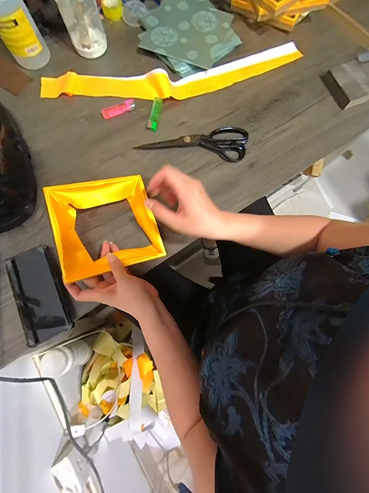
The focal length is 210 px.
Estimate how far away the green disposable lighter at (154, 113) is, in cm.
46.7
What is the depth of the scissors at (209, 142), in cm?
45.7
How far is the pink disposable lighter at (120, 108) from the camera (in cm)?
47.0
